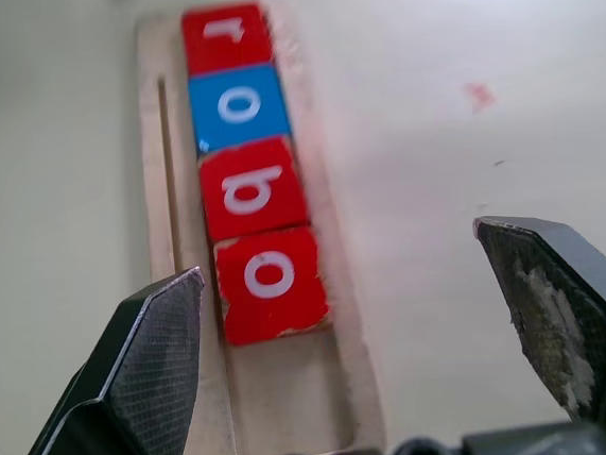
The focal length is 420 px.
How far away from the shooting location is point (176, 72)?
0.514 feet

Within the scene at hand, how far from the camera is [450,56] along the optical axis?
17.6 cm

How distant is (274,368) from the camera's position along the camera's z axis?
12.1 cm

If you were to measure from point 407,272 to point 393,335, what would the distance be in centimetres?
2.2

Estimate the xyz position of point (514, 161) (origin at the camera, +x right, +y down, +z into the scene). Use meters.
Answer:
(0.080, -0.025, 0.160)

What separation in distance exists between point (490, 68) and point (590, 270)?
0.135 meters

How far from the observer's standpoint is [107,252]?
0.132 meters

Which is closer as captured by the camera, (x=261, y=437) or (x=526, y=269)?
(x=526, y=269)

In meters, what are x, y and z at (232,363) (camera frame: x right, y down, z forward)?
(-0.020, 0.039, 0.121)

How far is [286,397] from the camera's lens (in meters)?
0.119

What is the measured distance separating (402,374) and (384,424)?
0.015 m

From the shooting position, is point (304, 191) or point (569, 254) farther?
point (304, 191)

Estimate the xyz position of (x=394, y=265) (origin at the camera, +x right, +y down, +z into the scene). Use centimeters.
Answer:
(3.0, 1.2, 13.8)

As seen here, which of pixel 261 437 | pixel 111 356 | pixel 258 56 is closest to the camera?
pixel 111 356

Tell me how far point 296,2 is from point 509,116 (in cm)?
9.9

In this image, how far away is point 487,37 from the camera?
0.594ft

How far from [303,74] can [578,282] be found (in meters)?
0.121

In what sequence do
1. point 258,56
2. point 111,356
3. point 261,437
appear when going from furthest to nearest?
point 258,56, point 261,437, point 111,356

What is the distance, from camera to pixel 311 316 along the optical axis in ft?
0.402

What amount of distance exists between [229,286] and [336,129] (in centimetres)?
7.2

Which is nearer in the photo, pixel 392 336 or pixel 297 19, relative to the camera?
pixel 392 336

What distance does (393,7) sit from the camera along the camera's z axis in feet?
0.605

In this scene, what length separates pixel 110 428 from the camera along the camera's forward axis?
0.199 ft
